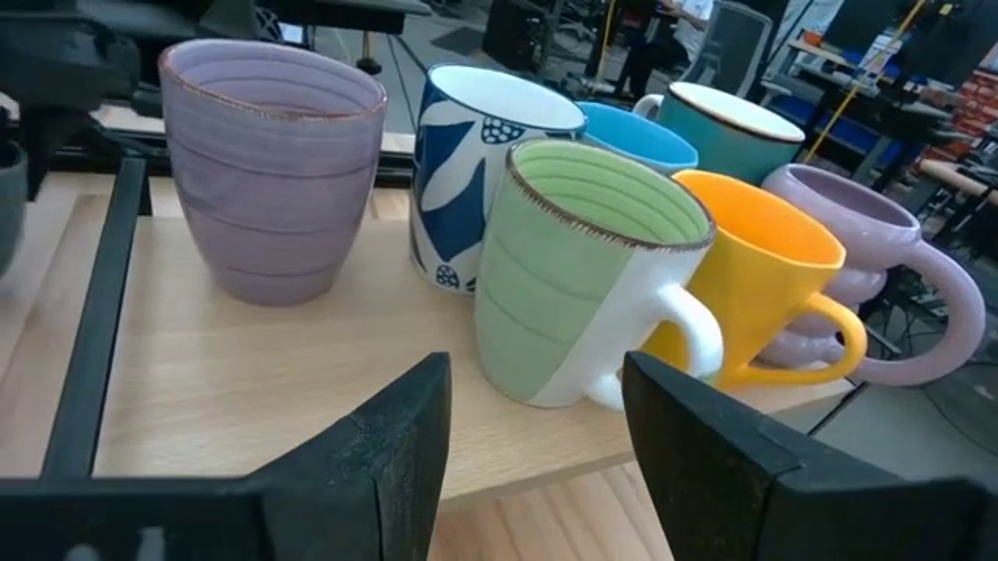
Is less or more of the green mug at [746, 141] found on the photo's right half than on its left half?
more

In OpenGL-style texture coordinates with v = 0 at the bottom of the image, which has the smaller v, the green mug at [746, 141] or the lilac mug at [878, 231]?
the lilac mug

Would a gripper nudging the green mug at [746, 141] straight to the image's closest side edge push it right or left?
right

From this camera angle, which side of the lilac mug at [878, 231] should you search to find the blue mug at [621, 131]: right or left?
left

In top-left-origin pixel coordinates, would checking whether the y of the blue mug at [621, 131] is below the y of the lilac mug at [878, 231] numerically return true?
yes

